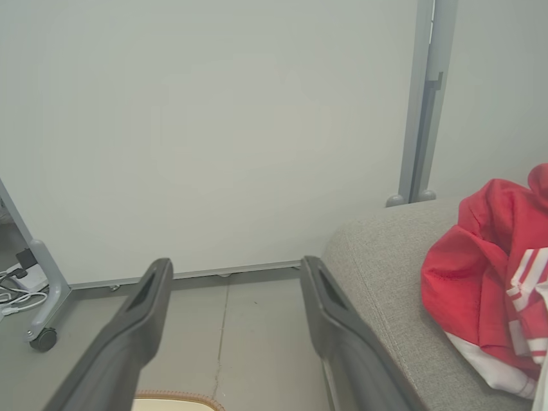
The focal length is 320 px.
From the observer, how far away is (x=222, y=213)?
0.80 metres

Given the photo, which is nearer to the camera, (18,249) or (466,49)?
(466,49)

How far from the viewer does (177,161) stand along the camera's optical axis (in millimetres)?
727

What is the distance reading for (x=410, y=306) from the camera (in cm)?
33.5

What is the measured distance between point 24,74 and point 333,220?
769 mm

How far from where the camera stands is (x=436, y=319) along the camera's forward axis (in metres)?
0.29

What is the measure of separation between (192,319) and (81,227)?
386mm

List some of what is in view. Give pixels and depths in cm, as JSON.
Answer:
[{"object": "clothing", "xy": [523, 265], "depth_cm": 25.7}, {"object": "seat", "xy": [387, 284], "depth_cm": 37.3}]

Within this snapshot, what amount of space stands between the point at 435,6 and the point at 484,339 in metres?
0.64

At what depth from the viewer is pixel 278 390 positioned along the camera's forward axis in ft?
2.01

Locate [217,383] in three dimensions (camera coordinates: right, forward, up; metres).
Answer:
(-0.119, 0.630, -0.384)

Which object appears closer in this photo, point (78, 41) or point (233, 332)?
point (78, 41)

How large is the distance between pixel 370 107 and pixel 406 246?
0.40 metres

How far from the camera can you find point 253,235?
2.741 feet

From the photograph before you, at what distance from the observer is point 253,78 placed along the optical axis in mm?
671

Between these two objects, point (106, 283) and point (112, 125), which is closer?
point (112, 125)

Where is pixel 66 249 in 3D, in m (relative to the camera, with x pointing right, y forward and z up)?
(-0.576, 0.800, -0.120)

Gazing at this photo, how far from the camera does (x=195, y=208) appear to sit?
2.572 feet
